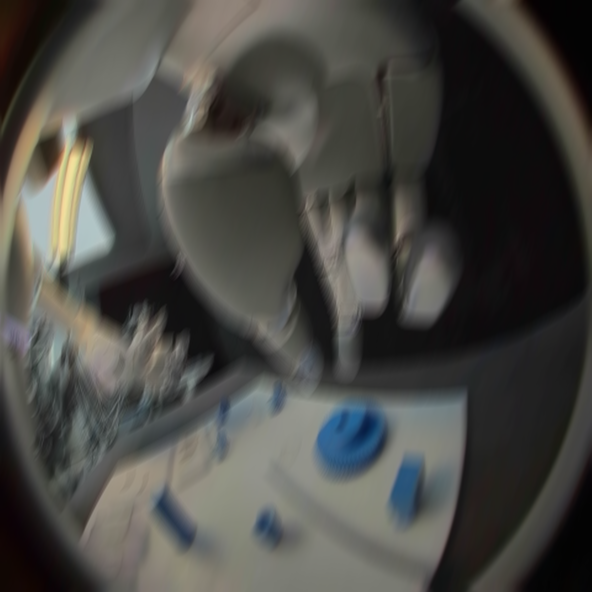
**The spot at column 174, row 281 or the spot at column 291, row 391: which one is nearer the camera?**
spot at column 291, row 391

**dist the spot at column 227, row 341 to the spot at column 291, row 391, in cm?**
201.2

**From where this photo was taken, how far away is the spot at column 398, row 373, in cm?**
17.3

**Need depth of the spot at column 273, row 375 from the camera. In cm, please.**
40.1

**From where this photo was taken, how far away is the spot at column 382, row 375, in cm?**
18.8

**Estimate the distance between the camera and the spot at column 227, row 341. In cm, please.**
201.4

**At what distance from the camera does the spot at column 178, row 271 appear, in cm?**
248.3

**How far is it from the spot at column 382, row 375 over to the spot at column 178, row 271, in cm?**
326.0

